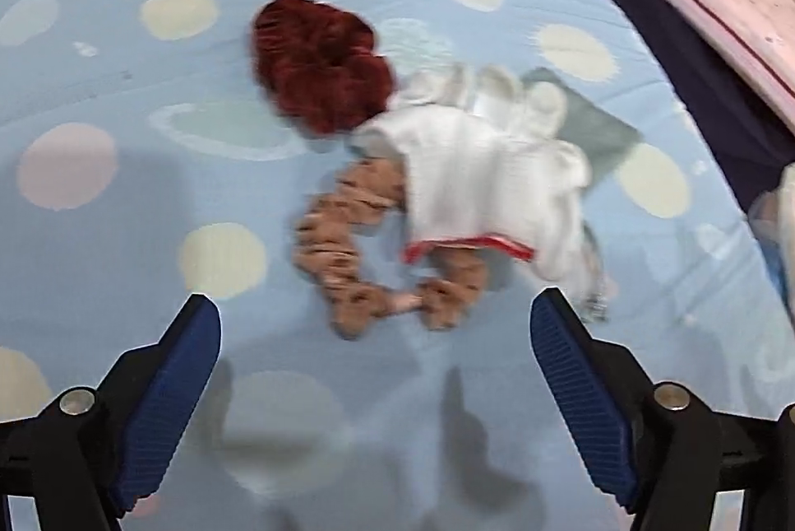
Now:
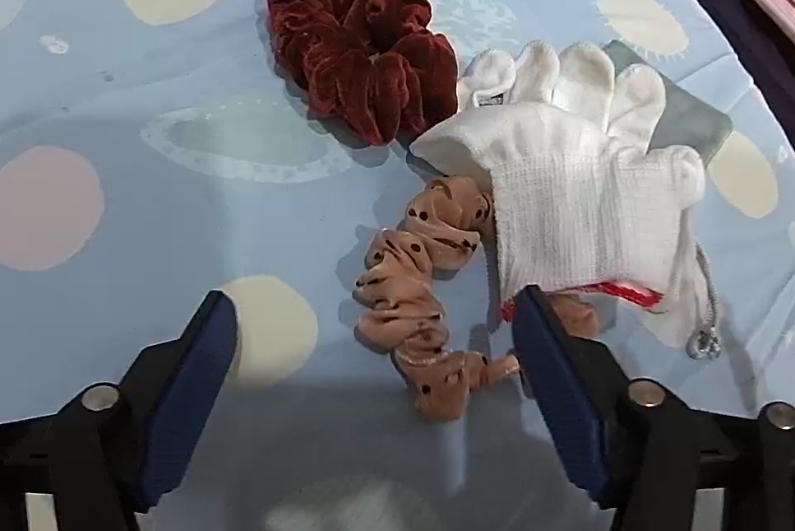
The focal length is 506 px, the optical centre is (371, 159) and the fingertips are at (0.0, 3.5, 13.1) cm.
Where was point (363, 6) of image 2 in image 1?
[323, 33]
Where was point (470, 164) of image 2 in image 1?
[391, 150]
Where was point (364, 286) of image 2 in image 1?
[301, 231]
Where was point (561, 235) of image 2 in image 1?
[455, 203]
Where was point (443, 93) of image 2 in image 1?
[377, 99]
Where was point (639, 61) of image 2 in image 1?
[553, 81]
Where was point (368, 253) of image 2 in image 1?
[308, 210]
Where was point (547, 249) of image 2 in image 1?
[443, 212]
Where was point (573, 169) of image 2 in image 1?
[471, 156]
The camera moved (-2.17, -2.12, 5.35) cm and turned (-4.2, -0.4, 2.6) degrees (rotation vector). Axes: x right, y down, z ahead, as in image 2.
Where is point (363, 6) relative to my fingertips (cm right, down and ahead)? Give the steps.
Match in image 1: (323, 33)
Lens distortion: small
Without the rotation = (323, 33) rotated by (4.2, 0.4, -2.6) degrees = (319, -5)
Shift in x = 319 - 363 = -44 px
Pixels from centre = 319 - 371 = -52 px
Depth = (focal length * move right - pixels from centre * move ahead) / shift = (506 * (-2.17) - (-52) * 5.35) / (-44) = (-1098.02 - (-278.2)) / (-44) = -819.82 / (-44) = 18.6 cm
Right of the camera = (x - centre x) * depth / focal length = (363 - 371) * 18.6 / 506 = -0.3 cm
Down from the camera = (y - centre y) * depth / focal length = (6 - 159) * 18.6 / 506 = -5.6 cm
From the fingertips = (right, down, depth) - fingertips = (-0.3, -5.6, 18.6) - (0.0, 3.5, 13.1) = (-0.3, -9.1, 5.5) cm
Between the fingers? no
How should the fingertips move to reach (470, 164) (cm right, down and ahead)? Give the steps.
Match in image 1: (391, 150)
Lens distortion: small
Without the rotation = (391, 150) rotated by (4.2, 0.4, -2.6) degrees = (393, 112)
Shift in x = 393 - 470 = -77 px
Pixels from centre = 393 - 371 = 22 px
Depth = (focal length * move right - pixels from centre * move ahead) / shift = (506 * (-2.17) - 22 * 5.35) / (-77) = (-1098.02 - 117.7) / (-77) = -1215.72 / (-77) = 15.8 cm
Right of the camera = (x - centre x) * depth / focal length = (470 - 371) * 15.8 / 506 = 3.1 cm
Down from the camera = (y - centre y) * depth / focal length = (164 - 159) * 15.8 / 506 = 0.2 cm
From the fingertips = (right, down, depth) - fingertips = (3.1, 0.2, 15.8) - (0.0, 3.5, 13.1) = (3.1, -3.3, 2.7) cm
Between the fingers? no
